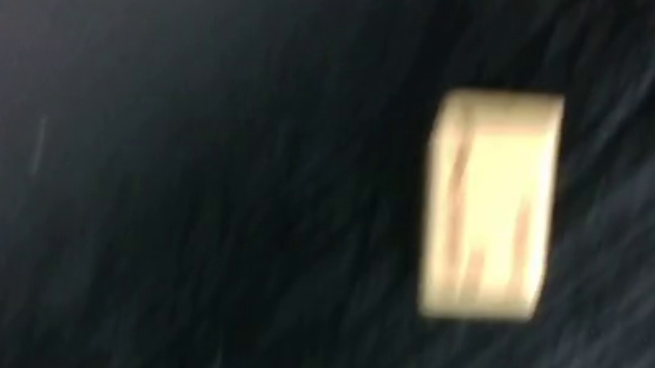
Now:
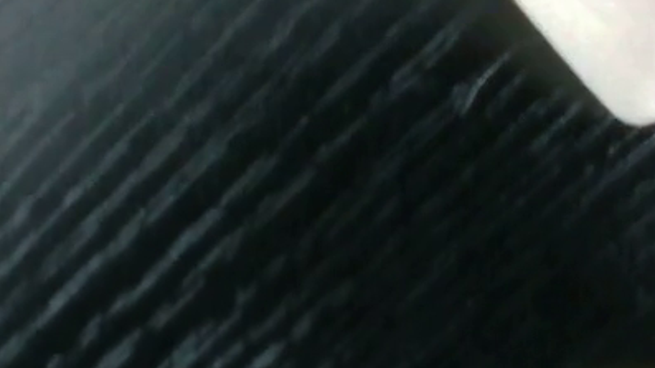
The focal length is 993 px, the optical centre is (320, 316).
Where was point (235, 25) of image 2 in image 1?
out of view
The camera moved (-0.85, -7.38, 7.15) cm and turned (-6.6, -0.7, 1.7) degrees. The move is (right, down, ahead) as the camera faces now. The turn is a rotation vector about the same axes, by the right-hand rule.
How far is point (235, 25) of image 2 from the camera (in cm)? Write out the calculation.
Match in image 1: out of view, so can't triangulate
Estimated depth ≈ 11.0 cm
